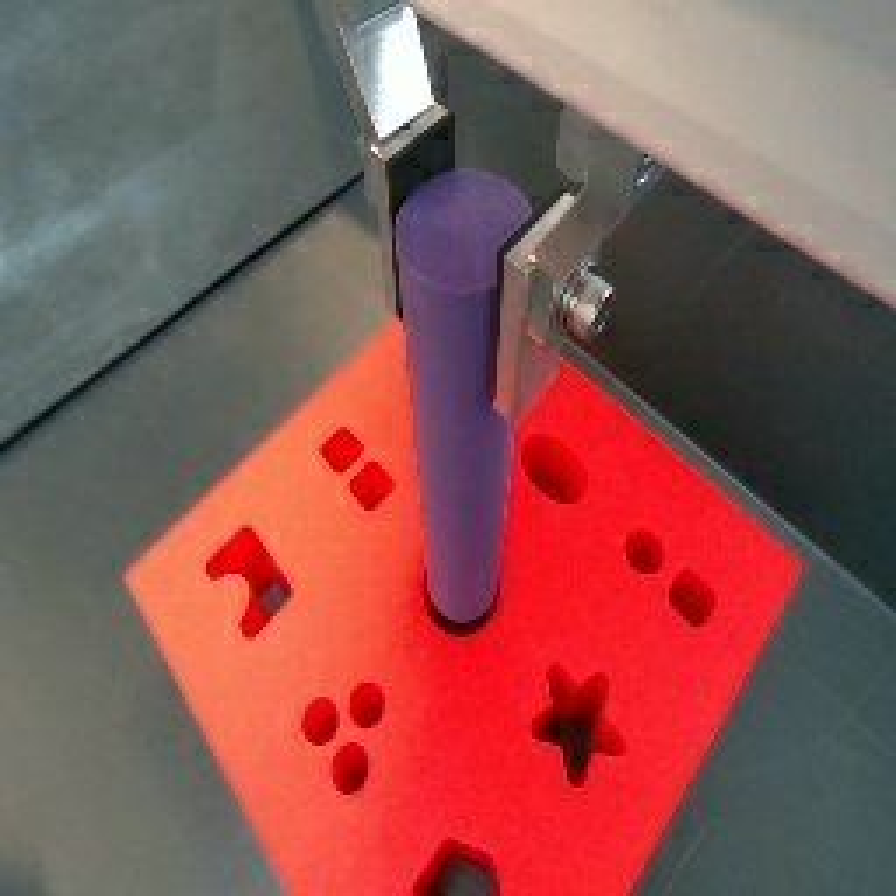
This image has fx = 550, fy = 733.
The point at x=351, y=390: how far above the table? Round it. 4 cm
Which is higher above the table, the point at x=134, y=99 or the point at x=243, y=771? the point at x=134, y=99
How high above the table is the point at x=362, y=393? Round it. 4 cm
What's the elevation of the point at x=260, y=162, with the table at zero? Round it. 3 cm
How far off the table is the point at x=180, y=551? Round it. 5 cm
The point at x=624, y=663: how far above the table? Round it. 5 cm
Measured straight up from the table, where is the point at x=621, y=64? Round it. 24 cm
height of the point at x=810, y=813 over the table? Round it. 0 cm
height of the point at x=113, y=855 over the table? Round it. 0 cm
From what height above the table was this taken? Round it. 28 cm
